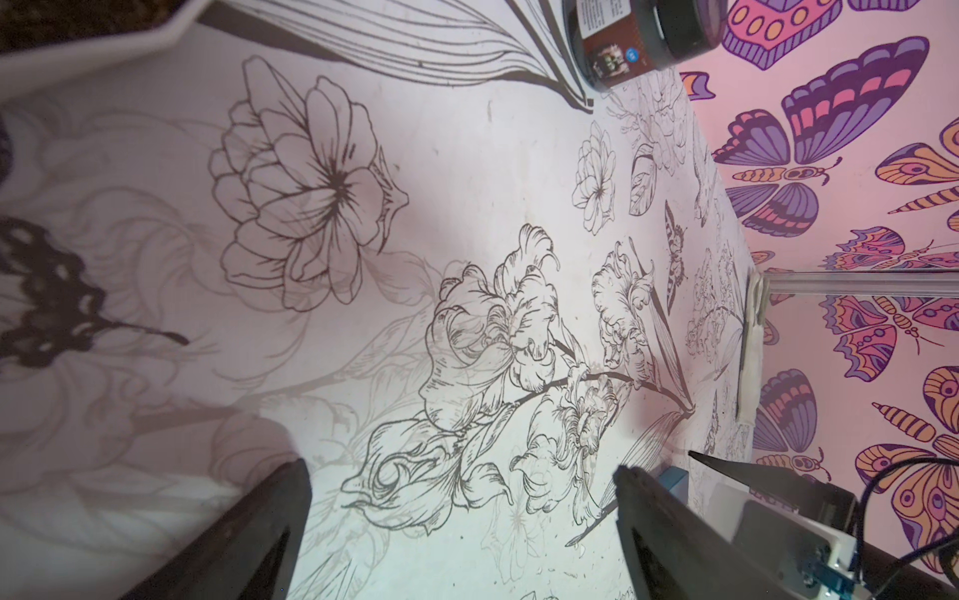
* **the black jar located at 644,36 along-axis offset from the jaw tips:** 0.14m.
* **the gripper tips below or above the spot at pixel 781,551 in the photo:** Above.
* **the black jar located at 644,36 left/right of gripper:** Right.
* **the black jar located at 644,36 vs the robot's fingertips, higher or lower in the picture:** Higher.
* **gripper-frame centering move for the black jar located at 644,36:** 0.09m to the right / 0.12m up.
